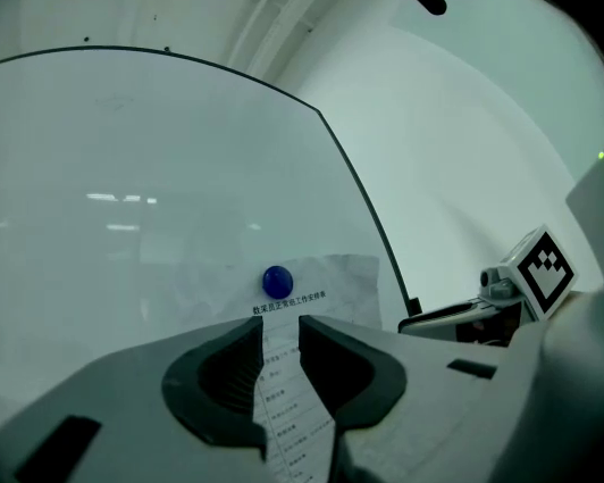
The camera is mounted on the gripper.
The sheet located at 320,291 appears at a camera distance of 0.178 m.
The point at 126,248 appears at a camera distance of 0.086 m.
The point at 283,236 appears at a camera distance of 0.181 m.
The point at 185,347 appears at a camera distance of 0.066 m.
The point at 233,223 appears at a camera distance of 0.150 m.
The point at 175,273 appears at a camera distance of 0.104 m.
